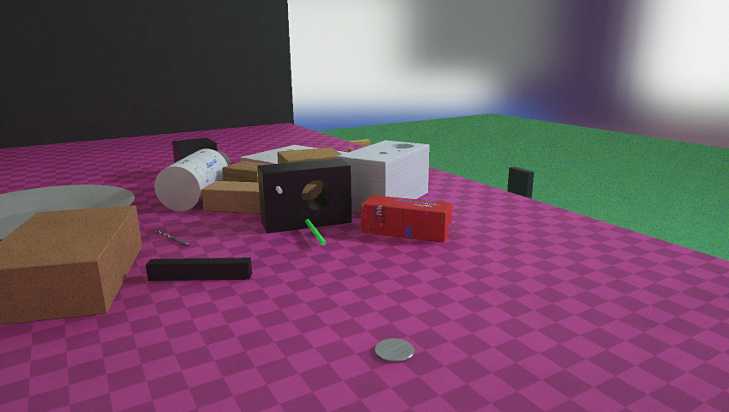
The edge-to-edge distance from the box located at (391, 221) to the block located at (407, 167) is 21 millimetres.
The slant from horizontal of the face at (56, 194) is 23 degrees.
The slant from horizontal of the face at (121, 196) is 23 degrees.
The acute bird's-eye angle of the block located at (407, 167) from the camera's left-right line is 59 degrees.
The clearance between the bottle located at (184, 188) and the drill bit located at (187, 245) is 69 millimetres.
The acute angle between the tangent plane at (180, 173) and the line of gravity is 0 degrees.
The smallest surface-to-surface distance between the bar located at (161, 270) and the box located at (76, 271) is 19 millimetres.
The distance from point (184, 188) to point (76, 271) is 244 millimetres.
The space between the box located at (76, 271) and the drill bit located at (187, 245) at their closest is 28 millimetres.
